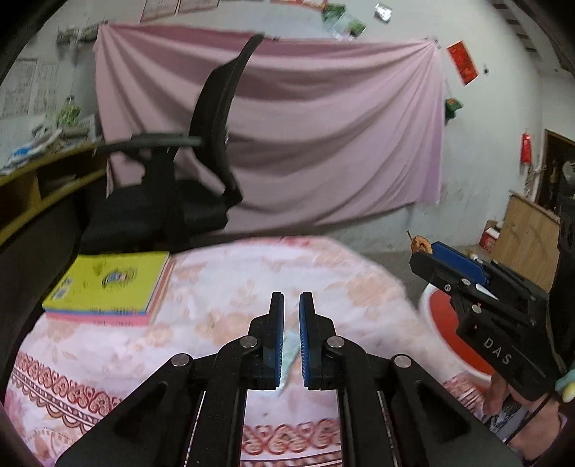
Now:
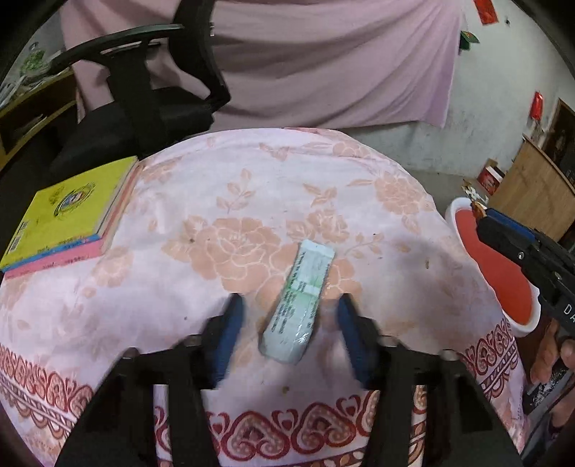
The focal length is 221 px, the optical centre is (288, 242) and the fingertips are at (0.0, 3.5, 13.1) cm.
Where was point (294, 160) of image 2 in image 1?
[286, 272]
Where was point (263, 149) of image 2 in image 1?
[264, 263]
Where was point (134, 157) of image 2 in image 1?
[167, 253]
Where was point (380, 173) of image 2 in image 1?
[352, 276]
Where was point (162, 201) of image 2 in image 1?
[192, 296]
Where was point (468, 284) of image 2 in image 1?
[417, 354]
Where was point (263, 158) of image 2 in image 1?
[263, 270]
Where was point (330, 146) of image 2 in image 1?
[313, 258]
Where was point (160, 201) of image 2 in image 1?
[191, 296]
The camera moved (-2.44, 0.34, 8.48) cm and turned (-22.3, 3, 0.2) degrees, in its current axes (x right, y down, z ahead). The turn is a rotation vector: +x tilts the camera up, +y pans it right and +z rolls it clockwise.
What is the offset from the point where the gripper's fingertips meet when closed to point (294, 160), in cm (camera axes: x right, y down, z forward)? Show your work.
Same point in image 1: (286, 272)
Lens distortion: too large to triangulate
Estimated depth: about 20.5 cm
Right of the camera: about 0.6 cm
Down from the camera: about -8.0 cm
Offset = (right, down, depth) - fingertips = (0.6, -8.0, 20.5) - (0.0, 3.5, 13.1) = (0.6, -11.5, 7.4) cm
Between the fingers? no
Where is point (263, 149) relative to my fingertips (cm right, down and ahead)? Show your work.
Same point in image 1: (264, 263)
Lens distortion: too large to triangulate
Estimated depth: about 20.6 cm
Right of the camera: about -2.5 cm
Down from the camera: about -9.2 cm
Offset = (right, down, depth) - fingertips = (-2.5, -9.2, 20.6) - (0.0, 3.5, 13.1) = (-2.5, -12.7, 7.5) cm
Between the fingers? no
